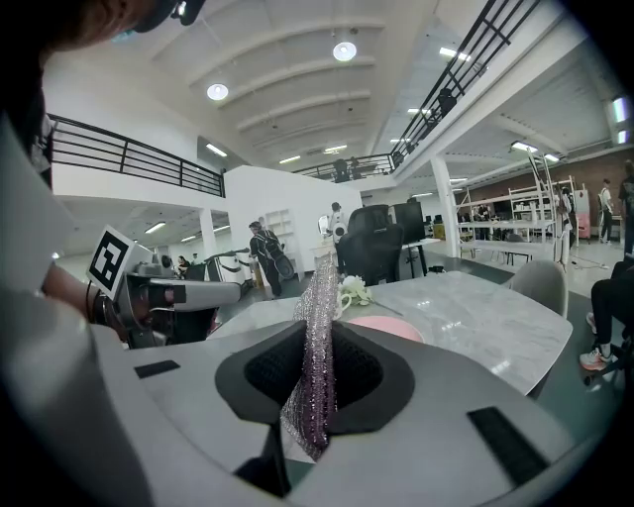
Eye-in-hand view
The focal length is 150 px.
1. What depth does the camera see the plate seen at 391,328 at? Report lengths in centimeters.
38.1 centimeters
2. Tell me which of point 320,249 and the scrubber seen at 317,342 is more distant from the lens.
point 320,249
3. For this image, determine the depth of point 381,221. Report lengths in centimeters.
91.9 centimeters
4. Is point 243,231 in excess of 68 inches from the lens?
yes
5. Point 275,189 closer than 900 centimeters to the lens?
yes
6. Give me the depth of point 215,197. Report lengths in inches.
144.3 inches
